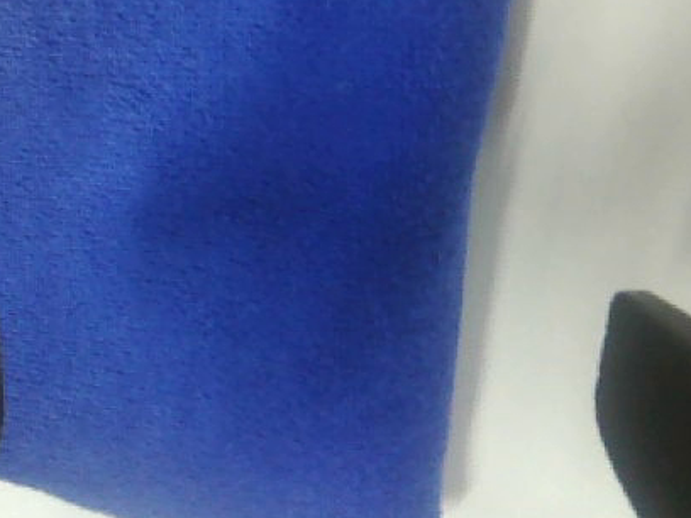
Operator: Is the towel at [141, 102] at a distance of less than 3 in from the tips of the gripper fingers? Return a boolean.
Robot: True
